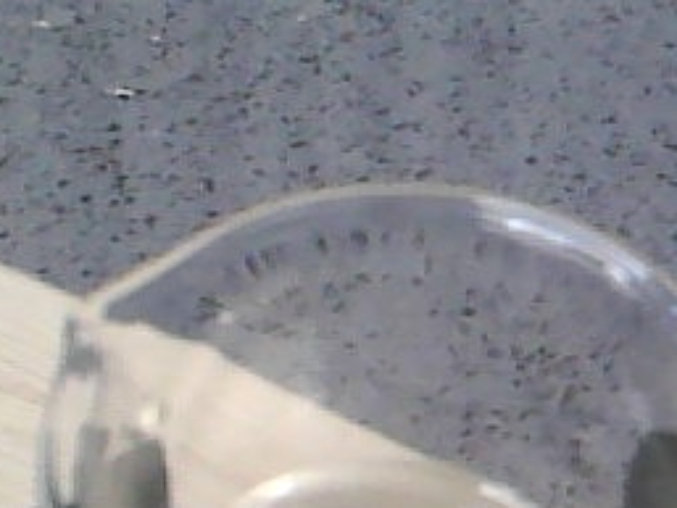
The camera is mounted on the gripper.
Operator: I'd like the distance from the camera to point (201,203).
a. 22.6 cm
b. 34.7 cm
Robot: a
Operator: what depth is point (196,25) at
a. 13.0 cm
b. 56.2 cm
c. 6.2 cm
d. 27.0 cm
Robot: d
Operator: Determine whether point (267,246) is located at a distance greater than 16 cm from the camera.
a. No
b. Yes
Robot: a
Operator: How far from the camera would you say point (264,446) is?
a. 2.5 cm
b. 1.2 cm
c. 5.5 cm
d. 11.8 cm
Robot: d
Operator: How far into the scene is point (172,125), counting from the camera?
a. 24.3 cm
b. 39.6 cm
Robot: a
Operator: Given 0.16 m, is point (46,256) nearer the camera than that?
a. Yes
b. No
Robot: b
